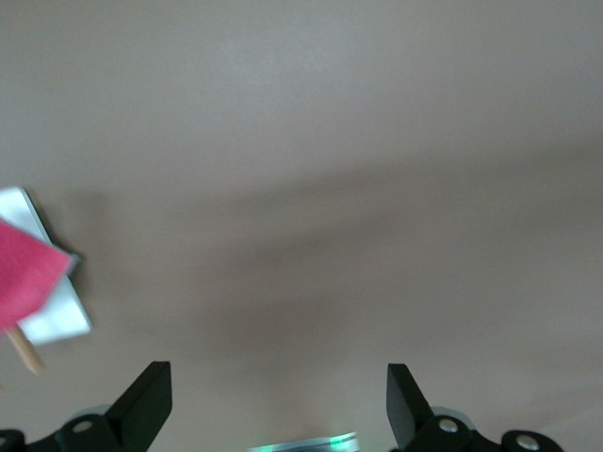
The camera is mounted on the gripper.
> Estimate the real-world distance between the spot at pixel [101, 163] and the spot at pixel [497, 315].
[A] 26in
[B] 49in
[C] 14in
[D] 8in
[A]
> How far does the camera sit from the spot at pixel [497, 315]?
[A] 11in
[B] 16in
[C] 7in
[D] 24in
[D]
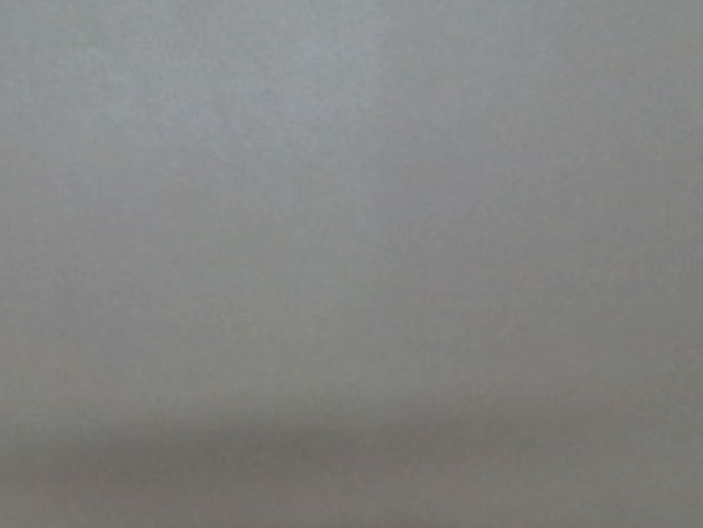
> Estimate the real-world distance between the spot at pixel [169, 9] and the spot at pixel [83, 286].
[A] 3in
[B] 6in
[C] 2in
[B]
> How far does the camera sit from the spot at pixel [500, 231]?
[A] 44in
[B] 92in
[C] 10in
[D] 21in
[D]
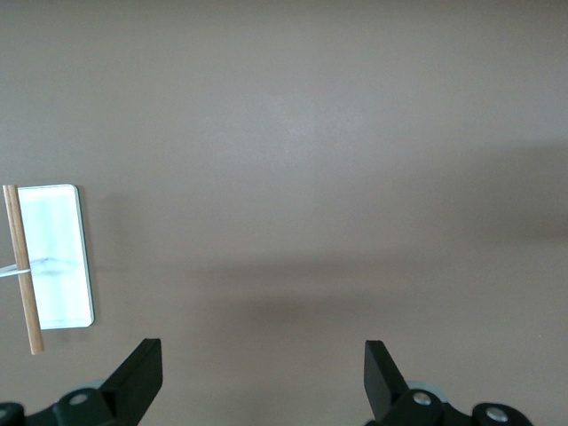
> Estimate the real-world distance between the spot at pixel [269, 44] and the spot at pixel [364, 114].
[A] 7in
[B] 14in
[A]
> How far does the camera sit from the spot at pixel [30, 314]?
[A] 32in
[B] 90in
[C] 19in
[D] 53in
[C]
